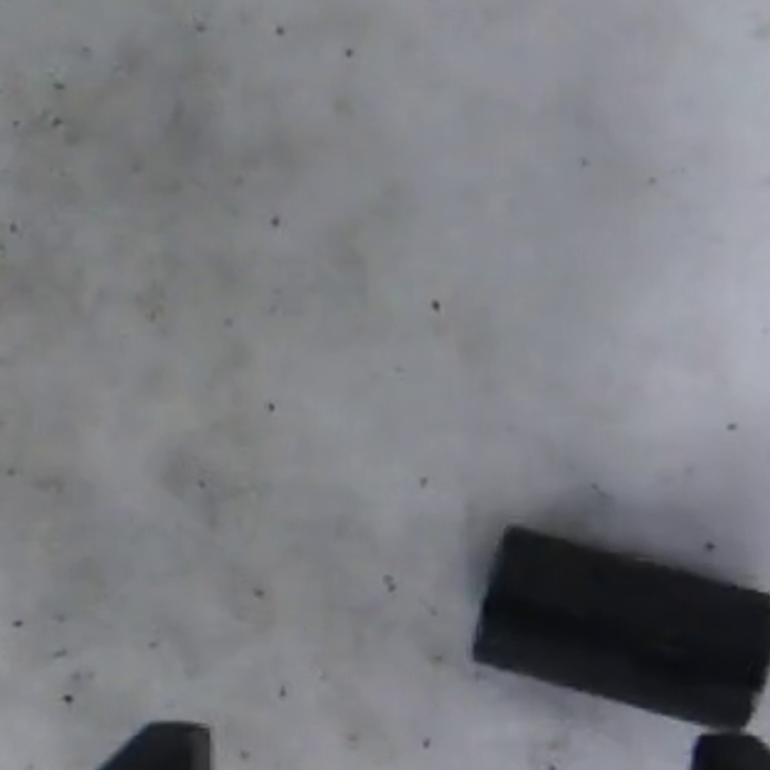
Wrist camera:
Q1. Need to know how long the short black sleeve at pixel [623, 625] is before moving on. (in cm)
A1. That's around 3.4 centimetres.

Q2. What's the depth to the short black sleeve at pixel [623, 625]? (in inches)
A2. Roughly 5.7 inches from the viewpoint.

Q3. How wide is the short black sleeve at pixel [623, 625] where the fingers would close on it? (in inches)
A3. I'd estimate 0.7 inches.

